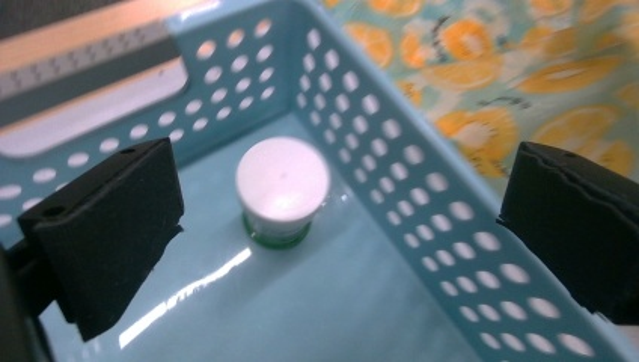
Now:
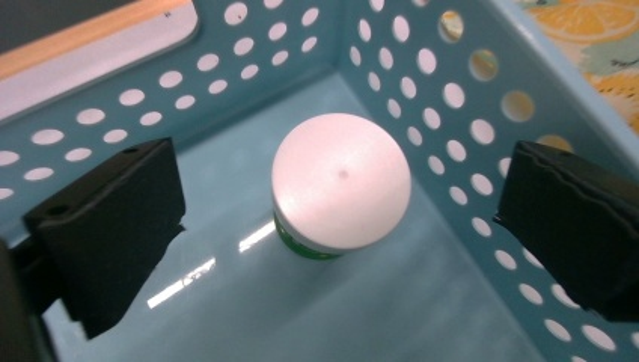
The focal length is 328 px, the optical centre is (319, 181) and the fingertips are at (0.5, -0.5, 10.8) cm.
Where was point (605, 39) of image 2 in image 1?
[474, 87]
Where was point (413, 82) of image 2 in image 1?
[338, 117]
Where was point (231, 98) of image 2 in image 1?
[211, 132]
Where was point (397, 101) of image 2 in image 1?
[330, 131]
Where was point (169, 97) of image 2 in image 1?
[166, 130]
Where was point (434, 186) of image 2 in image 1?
[362, 192]
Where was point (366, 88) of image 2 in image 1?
[311, 123]
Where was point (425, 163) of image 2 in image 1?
[354, 175]
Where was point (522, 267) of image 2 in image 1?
[420, 243]
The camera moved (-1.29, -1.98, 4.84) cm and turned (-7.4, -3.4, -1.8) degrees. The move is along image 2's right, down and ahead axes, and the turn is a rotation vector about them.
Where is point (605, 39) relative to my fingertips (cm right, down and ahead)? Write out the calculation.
Same point in image 1: (474, 87)
Lens distortion: small
Corrected for the turn = (474, 87) rotated by (7.4, 3.4, 1.8) degrees = (511, 41)
Disparity in x = 511 - 605 = -94 px
Pixels from centre = 511 - 319 = 192 px
Depth = (focal length × move right - pixels from centre × move ahead) / disparity = (328 × (-1.29) - 192 × 4.84) / (-94) = (-423.12 - 929.28) / (-94) = -1352.4 / (-94) = 14.4 cm
Right of the camera = (x - centre x) × depth / focal length = (605 - 319) × 14.4 / 328 = 12.6 cm
Down from the camera = (y - centre y) × depth / focal length = (39 - 181) × 14.4 / 328 = -6.2 cm
From the fingertips = (right, down, depth) - fingertips = (12.6, -6.2, 14.4) - (0.5, -0.5, 10.8) = (12.1, -5.7, 3.6) cm
Is that point where the fingertips would close? no
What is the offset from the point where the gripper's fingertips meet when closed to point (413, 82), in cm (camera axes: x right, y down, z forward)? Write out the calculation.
Same point in image 1: (338, 117)
Lens distortion: small
Corrected for the turn = (338, 117) rotated by (7.4, 3.4, 1.8) degrees = (361, 72)
Disparity in x = 361 - 413 = -52 px
Pixels from centre = 361 - 319 = 42 px
Depth = (focal length × move right - pixels from centre × move ahead) / disparity = (328 × (-1.29) - 42 × 4.84) / (-52) = (-423.12 - 203.28) / (-52) = -626.4 / (-52) = 12.0 cm
Right of the camera = (x - centre x) × depth / focal length = (413 - 319) × 12.0 / 328 = 3.4 cm
Down from the camera = (y - centre y) × depth / focal length = (82 - 181) × 12.0 / 328 = -3.6 cm
From the fingertips = (right, down, depth) - fingertips = (3.4, -3.6, 12.0) - (0.5, -0.5, 10.8) = (2.9, -3.1, 1.2) cm
Is that point where the fingertips would close? no
